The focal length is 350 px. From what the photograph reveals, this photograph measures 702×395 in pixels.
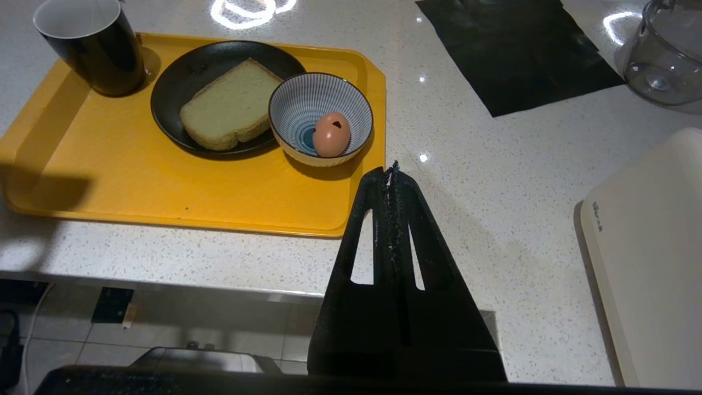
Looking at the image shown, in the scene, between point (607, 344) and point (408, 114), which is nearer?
point (607, 344)

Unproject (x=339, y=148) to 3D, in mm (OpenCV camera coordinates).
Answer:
(-12, -54, 367)

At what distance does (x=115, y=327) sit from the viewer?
1080 millimetres

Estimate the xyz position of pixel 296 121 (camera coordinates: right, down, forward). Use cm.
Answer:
(-6.1, -8.7, 39.2)

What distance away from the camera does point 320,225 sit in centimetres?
36.7

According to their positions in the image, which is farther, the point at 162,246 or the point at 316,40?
the point at 316,40

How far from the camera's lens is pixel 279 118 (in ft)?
1.222

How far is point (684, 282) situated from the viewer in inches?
10.27

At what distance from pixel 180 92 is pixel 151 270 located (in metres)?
0.233

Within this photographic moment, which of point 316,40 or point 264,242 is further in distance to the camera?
point 316,40

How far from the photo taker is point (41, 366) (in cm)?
102.0

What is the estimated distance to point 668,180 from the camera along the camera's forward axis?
28.4cm

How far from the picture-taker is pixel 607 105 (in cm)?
49.5

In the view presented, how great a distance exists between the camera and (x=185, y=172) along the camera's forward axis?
0.391m

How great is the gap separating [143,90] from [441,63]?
0.407 meters

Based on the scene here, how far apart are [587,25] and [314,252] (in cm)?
60.8

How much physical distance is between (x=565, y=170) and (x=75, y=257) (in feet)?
1.780

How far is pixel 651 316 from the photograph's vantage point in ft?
0.931

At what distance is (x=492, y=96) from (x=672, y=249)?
0.927 ft

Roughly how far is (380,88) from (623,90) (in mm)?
369

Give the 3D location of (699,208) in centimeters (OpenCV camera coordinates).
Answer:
(25.9, 0.6, 25.8)
